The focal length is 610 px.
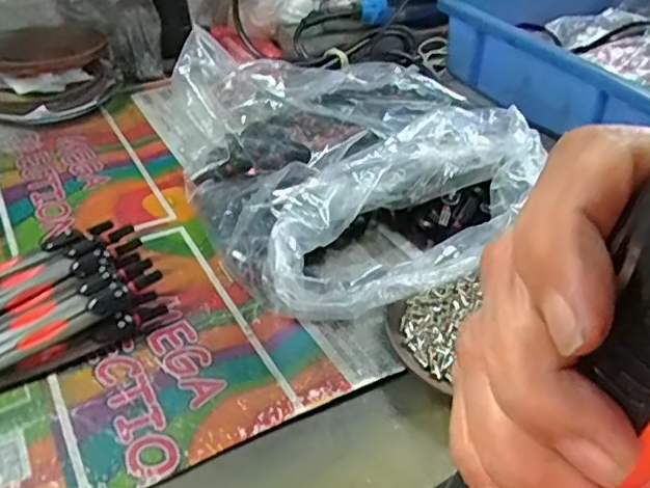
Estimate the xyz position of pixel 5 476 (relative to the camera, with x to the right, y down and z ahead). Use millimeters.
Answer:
(-145, 105, 277)

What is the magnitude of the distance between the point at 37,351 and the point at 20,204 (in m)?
0.168

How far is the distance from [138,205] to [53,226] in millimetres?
59

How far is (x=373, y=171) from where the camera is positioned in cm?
39.2

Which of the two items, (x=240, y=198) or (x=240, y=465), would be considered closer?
(x=240, y=465)

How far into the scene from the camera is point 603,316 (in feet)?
0.351

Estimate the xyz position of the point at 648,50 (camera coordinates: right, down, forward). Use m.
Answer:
(0.349, -0.209, 0.660)

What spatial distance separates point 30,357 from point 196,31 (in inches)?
11.23

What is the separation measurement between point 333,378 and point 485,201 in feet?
0.576

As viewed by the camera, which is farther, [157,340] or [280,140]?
[280,140]

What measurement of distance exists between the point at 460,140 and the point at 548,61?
0.138 m

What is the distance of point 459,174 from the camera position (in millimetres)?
426

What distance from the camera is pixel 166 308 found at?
0.360 meters

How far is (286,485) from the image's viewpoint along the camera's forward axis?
278mm

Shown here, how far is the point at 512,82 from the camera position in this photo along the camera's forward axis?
21.87 inches

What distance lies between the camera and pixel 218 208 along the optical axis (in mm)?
422

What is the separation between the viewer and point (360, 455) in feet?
0.953

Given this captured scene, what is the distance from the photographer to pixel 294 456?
289 mm

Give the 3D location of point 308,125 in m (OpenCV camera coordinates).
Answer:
(-0.012, -0.088, 0.450)

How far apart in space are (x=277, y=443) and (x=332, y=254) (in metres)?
0.147

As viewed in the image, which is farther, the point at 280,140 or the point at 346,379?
the point at 280,140

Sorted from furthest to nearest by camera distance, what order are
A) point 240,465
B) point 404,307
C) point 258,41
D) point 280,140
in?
point 258,41, point 280,140, point 404,307, point 240,465

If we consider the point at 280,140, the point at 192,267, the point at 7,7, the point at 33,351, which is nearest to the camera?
the point at 33,351
